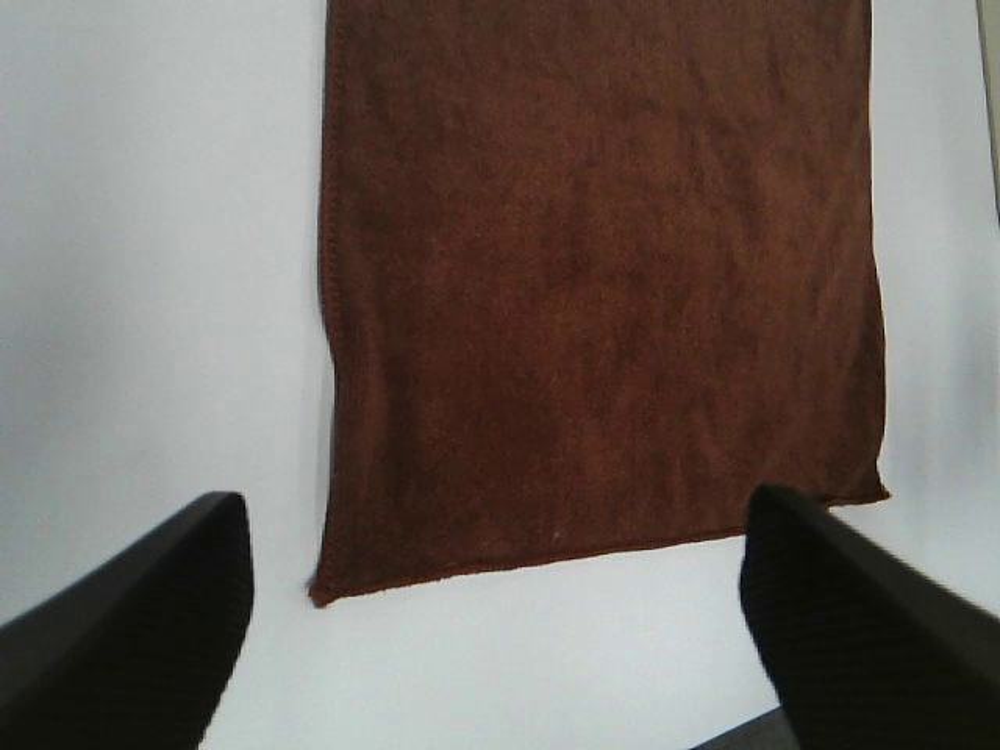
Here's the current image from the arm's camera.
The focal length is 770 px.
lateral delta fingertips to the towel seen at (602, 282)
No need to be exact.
4 cm to the right
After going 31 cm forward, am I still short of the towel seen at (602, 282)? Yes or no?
No
